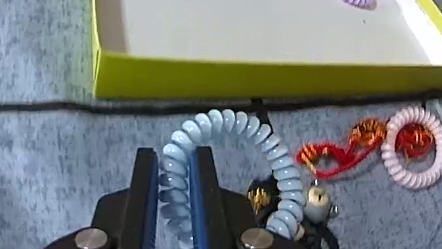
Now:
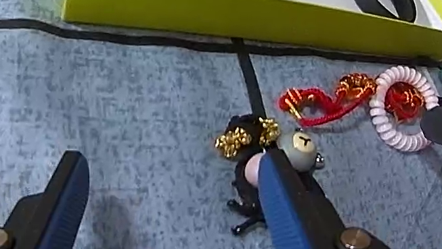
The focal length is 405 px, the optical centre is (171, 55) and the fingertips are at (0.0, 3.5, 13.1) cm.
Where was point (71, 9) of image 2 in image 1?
[101, 87]
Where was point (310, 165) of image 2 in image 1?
[324, 215]
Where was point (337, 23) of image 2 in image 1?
[348, 75]
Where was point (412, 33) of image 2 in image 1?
[421, 72]
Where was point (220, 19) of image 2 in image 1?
[239, 84]
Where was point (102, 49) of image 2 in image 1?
[133, 123]
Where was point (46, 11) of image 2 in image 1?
[79, 89]
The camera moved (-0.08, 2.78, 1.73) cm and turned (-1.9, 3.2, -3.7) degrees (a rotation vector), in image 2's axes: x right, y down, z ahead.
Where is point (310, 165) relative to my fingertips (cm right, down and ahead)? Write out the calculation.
Same point in image 1: (324, 215)
Lens distortion: too large to triangulate
Depth by eye: about 16.1 cm
Right of the camera: about 5.9 cm
Down from the camera: about 4.7 cm
Offset = (right, down, depth) - fingertips = (5.9, 4.7, 16.1) - (0.0, 3.5, 13.1) = (5.9, 1.2, 3.0) cm
Would the fingertips close on that exact spot? no
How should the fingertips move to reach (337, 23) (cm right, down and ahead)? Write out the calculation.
Same point in image 1: (348, 75)
Lens distortion: too large to triangulate
Depth by eye: about 20.7 cm
Right of the camera: about 9.0 cm
Down from the camera: about -1.7 cm
Offset = (right, down, depth) - fingertips = (9.0, -1.7, 20.7) - (0.0, 3.5, 13.1) = (9.0, -5.2, 7.6) cm
Would the fingertips close on that exact spot? no
